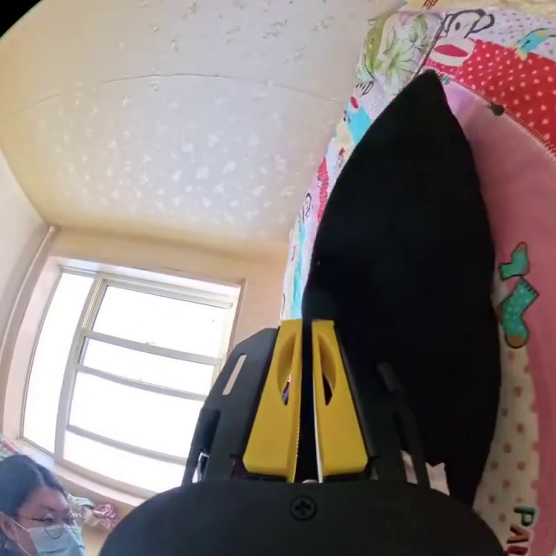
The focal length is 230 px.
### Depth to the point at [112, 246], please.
About 1.96 m

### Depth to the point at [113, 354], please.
About 1.73 m

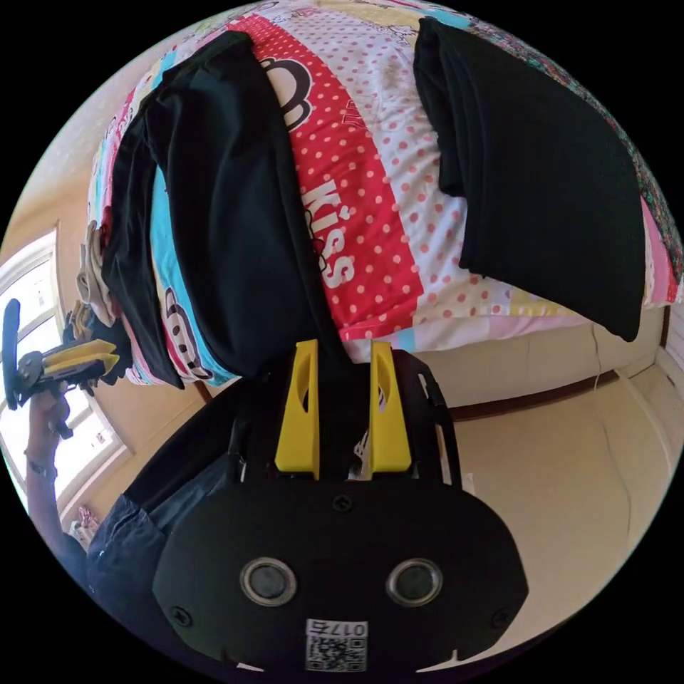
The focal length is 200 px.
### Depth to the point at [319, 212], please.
About 0.19 m

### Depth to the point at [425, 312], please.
About 0.20 m

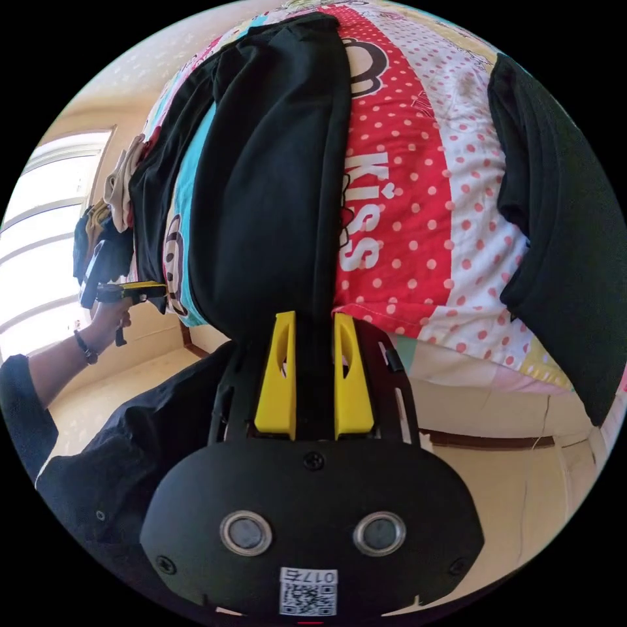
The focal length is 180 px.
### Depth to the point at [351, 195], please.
About 0.14 m

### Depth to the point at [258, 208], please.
About 0.18 m

